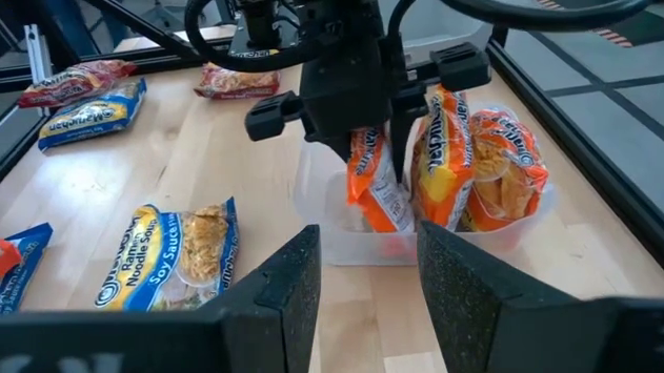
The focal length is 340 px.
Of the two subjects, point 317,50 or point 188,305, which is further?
point 188,305

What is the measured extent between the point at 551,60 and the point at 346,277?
7.651 ft

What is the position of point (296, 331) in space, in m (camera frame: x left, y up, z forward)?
(0.007, -0.030, 0.070)

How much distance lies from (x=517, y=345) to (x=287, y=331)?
0.04 metres

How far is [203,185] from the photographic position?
41.1cm

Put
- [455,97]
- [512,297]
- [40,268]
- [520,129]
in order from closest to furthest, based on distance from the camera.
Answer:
[512,297]
[520,129]
[455,97]
[40,268]

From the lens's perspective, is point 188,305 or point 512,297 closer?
point 512,297

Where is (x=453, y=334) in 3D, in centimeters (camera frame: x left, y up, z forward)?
(-2.9, -3.5, 8.1)

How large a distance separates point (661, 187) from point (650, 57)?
3.681ft

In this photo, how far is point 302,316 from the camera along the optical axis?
0.08 m

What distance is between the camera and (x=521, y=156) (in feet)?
0.82

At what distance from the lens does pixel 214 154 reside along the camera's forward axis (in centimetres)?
44.9

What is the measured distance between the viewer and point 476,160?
0.27 metres

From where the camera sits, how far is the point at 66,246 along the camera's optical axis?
1.198ft

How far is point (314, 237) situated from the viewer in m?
0.10

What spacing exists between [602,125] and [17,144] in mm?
2069

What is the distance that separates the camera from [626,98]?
1.72m
